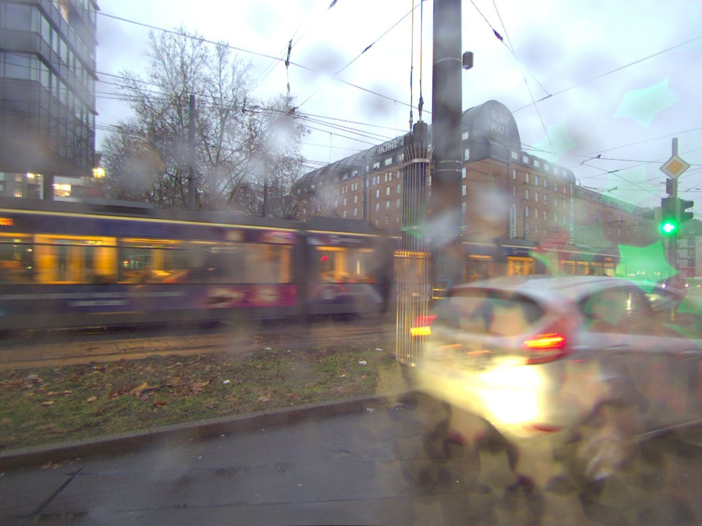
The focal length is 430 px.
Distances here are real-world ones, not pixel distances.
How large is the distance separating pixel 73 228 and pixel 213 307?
4.03m

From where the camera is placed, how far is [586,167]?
36.6 ft

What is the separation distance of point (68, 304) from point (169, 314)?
2392 mm

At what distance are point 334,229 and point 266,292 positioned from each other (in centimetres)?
323

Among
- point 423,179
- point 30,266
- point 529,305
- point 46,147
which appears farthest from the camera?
point 46,147

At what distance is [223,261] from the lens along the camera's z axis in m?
12.8

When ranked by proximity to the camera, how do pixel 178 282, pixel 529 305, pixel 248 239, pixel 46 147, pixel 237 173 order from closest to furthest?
pixel 529 305
pixel 178 282
pixel 248 239
pixel 46 147
pixel 237 173

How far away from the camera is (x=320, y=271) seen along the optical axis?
14.5 metres

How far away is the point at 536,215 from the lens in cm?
7796

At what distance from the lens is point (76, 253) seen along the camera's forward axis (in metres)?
10.6

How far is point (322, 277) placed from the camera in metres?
14.6

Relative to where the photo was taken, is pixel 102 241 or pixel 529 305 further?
pixel 102 241

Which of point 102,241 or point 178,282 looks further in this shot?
point 178,282

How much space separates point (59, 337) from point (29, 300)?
1096 mm

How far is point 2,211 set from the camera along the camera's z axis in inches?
386

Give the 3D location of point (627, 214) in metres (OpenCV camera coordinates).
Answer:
(6.80, -1.15, 10.86)

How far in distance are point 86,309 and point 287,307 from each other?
218 inches

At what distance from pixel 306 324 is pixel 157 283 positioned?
428cm

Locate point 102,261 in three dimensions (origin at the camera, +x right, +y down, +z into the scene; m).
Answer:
(-6.38, -0.03, 10.88)

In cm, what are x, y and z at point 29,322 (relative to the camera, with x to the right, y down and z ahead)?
(-763, 136, 1000)

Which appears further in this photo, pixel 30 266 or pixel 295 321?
pixel 295 321

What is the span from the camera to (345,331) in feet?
37.3

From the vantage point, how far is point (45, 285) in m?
10.2
